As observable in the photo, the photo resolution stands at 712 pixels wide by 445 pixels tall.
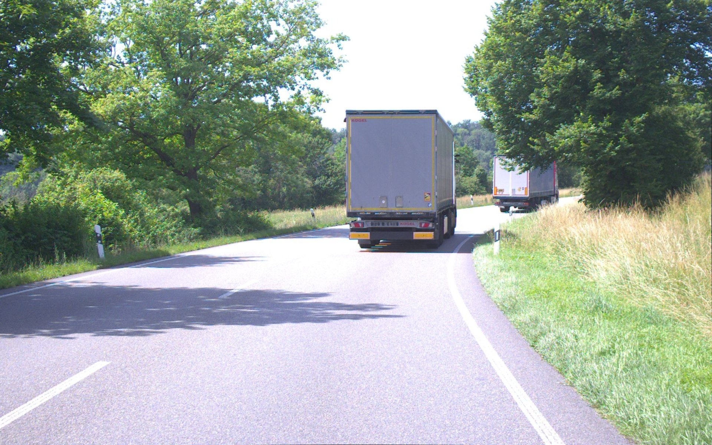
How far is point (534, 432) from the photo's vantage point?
27.8ft

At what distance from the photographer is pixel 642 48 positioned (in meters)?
42.8

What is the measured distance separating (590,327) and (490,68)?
1315 inches

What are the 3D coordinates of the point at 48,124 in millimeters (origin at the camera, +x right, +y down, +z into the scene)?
(-7817, -2385, 32514)

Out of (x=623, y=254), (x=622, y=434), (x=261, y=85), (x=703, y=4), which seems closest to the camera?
(x=622, y=434)

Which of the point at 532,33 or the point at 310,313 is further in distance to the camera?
the point at 532,33

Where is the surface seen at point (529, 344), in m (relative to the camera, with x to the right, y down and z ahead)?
(1.89, 1.35, 13.65)

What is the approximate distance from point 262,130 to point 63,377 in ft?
136

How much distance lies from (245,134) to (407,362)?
4389cm

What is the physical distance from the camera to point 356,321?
16.0 m

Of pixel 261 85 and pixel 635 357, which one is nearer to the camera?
pixel 635 357

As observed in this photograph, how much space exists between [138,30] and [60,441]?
4109 centimetres

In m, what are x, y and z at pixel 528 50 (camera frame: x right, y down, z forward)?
(6.17, -5.87, 44.83)

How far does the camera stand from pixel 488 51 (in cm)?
4933

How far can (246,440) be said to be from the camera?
26.6 ft

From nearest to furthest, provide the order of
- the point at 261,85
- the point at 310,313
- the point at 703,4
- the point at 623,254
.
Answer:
the point at 310,313 < the point at 623,254 < the point at 703,4 < the point at 261,85

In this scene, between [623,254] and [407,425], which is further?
[623,254]

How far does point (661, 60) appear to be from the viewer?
42.0m

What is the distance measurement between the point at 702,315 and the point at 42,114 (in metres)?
17.9

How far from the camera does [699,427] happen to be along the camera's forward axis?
24.2ft

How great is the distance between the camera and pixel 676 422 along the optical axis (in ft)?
26.2

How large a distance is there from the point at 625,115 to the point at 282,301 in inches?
1032

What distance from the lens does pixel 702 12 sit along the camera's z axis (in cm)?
4216
